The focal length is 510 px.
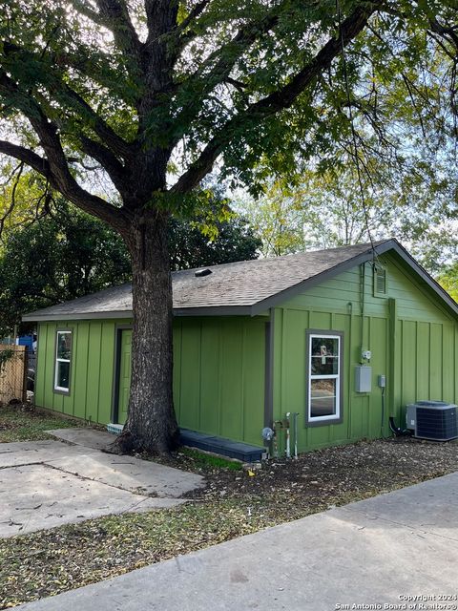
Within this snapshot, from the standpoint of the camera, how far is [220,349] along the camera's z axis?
353 inches

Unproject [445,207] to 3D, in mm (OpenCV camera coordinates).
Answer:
(4303, -1947, 10117)

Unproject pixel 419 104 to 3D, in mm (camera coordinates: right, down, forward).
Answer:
(3585, -3783, 9570)

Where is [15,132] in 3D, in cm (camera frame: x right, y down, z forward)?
(-464, -377, 1105)

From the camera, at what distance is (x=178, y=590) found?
3.54 m

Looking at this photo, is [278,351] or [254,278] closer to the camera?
[278,351]

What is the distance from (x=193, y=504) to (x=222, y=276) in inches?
246

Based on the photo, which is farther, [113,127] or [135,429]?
[113,127]

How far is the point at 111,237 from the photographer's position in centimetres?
1706

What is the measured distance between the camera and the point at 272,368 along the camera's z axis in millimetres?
8055

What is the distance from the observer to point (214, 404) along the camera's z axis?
8.96 meters

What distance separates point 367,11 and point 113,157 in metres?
4.61

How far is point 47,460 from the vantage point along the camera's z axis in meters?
7.84

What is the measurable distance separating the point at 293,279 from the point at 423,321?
14.3 ft

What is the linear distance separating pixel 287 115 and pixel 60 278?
10.6 metres

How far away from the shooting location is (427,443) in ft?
32.6

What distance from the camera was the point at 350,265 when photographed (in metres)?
9.43

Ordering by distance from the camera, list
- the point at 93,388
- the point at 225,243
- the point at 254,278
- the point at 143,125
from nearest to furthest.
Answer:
1. the point at 143,125
2. the point at 254,278
3. the point at 93,388
4. the point at 225,243

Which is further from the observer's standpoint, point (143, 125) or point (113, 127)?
point (113, 127)

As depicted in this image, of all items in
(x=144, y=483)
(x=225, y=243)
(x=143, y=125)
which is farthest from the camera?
(x=225, y=243)

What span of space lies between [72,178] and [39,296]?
337 inches

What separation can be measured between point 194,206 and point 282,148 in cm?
173

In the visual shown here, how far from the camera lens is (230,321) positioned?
348 inches
